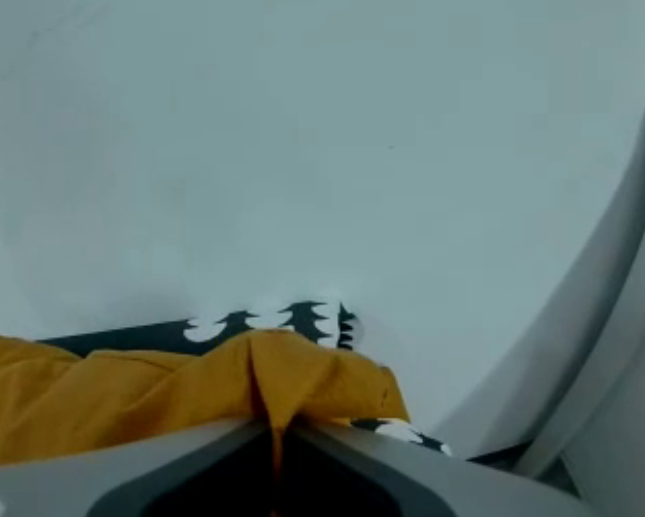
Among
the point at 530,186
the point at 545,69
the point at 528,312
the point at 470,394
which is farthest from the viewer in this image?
the point at 470,394

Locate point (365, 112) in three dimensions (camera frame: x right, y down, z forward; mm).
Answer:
(35, -113, 231)

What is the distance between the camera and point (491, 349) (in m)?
0.392

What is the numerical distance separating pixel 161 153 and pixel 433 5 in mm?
240

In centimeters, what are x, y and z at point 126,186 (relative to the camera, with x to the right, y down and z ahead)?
(-17.1, -6.5, 24.1)

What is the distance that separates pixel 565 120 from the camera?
0.791 ft

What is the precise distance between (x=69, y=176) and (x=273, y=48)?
21.1cm

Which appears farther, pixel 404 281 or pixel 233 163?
pixel 404 281

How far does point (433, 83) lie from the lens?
22.3 cm

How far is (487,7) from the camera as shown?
7.57 inches

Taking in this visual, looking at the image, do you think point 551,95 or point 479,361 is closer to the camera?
point 551,95

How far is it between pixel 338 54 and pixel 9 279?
436mm

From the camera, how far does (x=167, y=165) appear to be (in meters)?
0.237

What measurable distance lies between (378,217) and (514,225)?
144 millimetres

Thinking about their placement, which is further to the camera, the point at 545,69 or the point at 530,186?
the point at 530,186

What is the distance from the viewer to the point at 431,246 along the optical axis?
29.9 centimetres

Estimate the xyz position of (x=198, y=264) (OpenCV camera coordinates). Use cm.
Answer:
(-12.0, 0.6, 28.8)

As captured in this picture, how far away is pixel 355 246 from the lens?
11.50 inches

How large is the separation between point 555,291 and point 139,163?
47.5cm

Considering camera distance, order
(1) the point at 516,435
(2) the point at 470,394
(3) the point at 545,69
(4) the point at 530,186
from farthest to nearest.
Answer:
(1) the point at 516,435, (2) the point at 470,394, (4) the point at 530,186, (3) the point at 545,69

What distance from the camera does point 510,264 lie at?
12.58 inches

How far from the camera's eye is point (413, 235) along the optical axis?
292mm

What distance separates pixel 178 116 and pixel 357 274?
0.215 m
